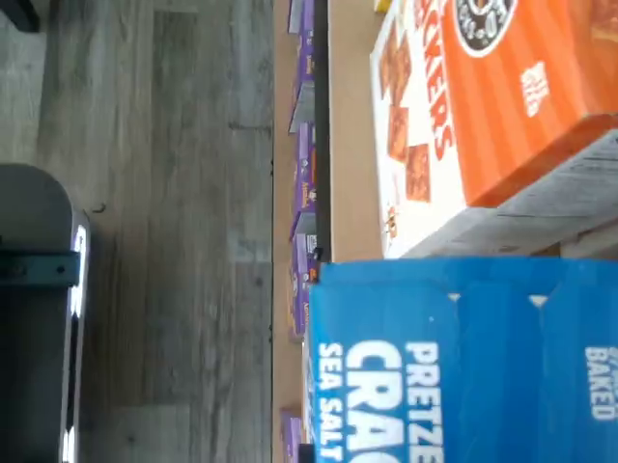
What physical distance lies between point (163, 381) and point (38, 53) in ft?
2.179

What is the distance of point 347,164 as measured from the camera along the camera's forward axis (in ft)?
1.173

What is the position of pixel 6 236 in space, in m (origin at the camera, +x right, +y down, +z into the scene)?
(-0.367, -0.006, 0.692)

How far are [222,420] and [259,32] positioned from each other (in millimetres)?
752

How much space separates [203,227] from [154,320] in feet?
0.620

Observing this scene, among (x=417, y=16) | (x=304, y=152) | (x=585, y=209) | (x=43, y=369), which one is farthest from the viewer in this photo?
(x=304, y=152)

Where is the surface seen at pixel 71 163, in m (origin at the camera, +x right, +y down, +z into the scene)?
(-0.448, -0.143, 1.070)

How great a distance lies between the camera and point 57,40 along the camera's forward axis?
3.692 ft

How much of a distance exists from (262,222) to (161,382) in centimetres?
33.4

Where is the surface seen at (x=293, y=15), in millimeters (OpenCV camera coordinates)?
(-43, -404, 1046)

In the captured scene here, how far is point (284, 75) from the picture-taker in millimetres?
1097

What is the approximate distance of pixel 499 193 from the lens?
203 millimetres

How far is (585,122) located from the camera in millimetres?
147

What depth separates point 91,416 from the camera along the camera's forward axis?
977 mm

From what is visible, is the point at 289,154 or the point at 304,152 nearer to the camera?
the point at 304,152

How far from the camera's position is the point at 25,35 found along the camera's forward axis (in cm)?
112.1

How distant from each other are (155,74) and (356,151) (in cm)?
88.4

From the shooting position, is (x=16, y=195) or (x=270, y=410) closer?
(x=16, y=195)

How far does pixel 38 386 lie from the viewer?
2.204 feet

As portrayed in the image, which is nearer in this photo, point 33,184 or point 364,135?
point 364,135

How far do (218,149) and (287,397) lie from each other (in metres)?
0.480

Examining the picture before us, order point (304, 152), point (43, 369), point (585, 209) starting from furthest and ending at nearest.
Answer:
point (304, 152)
point (43, 369)
point (585, 209)

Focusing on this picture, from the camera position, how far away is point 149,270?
1.043 metres
